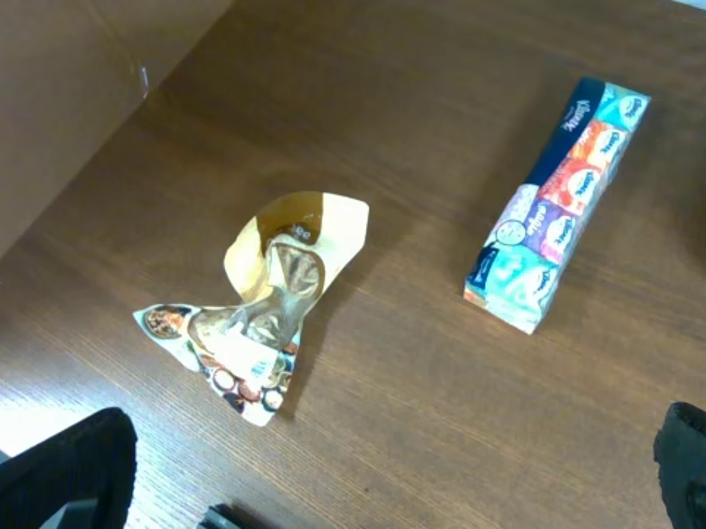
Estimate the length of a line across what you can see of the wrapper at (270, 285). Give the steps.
Real span ≈ 20.0 cm
Endpoints: (197, 372), (346, 197)
Span in pixels = √((346 − 197)² + (372 − 197)²) = 230 px
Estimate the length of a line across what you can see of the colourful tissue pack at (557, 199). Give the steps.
Real span ≈ 6.5 cm
Endpoints: (524, 183), (588, 215)
Span in pixels = √((588 − 524)² + (215 − 183)²) = 72 px
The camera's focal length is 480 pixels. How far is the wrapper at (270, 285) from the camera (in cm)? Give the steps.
Depth = focal length × real span ÷ span in pixels = 480 × 20.0 ÷ 230 = 41.7 cm
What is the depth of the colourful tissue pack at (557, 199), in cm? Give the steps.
Depth = focal length × real span ÷ span in pixels = 480 × 6.5 ÷ 72 = 43.3 cm
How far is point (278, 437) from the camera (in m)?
0.420
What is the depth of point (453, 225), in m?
0.491
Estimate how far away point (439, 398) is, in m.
0.425
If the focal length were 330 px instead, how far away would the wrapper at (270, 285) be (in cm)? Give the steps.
Depth = focal length × real span ÷ span in pixels = 330 × 20.0 ÷ 230 = 28.7 cm
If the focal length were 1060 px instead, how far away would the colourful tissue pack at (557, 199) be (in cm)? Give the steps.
Depth = focal length × real span ÷ span in pixels = 1060 × 6.5 ÷ 72 = 95.7 cm
